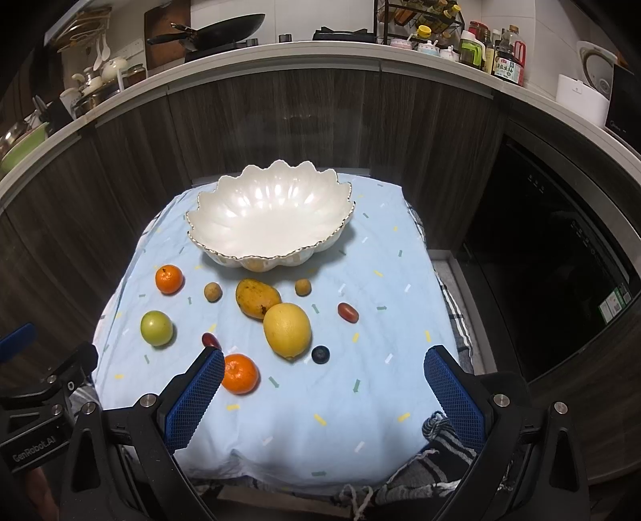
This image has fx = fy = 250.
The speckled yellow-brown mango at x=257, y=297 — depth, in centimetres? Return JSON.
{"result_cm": 30}
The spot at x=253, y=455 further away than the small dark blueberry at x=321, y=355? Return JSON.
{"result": false}
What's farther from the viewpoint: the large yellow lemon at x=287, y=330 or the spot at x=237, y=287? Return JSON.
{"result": "spot at x=237, y=287"}
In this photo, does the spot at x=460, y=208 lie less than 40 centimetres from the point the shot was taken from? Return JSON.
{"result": false}
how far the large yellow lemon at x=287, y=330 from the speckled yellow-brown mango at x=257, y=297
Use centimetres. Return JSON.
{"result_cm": 7}
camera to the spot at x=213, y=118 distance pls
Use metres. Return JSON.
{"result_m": 0.53}
